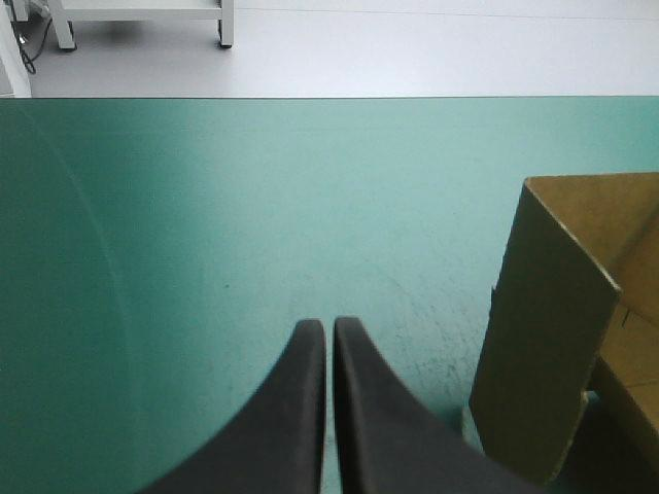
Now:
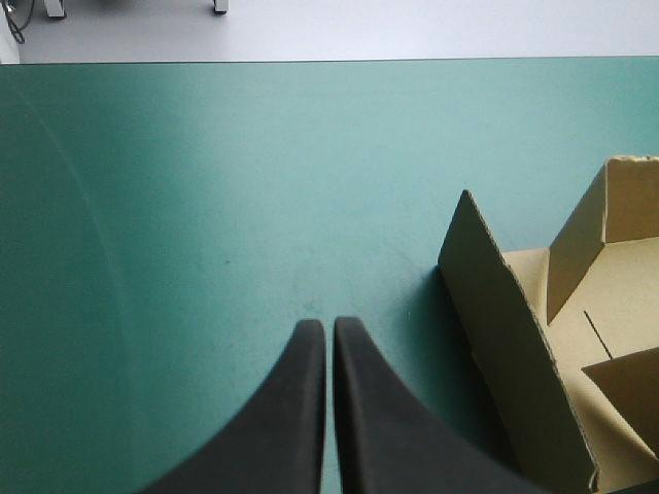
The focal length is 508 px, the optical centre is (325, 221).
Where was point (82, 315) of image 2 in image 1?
[88, 335]
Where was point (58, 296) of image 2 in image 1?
[65, 317]
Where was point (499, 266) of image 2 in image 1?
moved
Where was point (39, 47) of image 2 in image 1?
[49, 79]
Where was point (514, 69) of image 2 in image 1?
[502, 107]
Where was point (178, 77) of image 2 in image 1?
[184, 112]
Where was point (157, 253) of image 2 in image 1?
[160, 277]
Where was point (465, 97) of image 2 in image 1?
[456, 132]
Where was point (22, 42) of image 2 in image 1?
[33, 73]
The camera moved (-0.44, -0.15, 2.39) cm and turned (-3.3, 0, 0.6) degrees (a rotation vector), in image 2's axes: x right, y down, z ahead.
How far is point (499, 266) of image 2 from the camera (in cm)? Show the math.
Same point in image 1: it moved, so can't triangulate
Estimated depth: about 32.4 cm
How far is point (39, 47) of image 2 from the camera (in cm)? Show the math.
Same point in image 1: (49, 79)
Lens distortion: small
With the camera's turn undone = (49, 79) rotated by (3.3, 0, -0.6) degrees = (42, 50)
Shift in x = 42 - 39 = 3 px, too small to triangulate
Estimated depth: about 167.4 cm
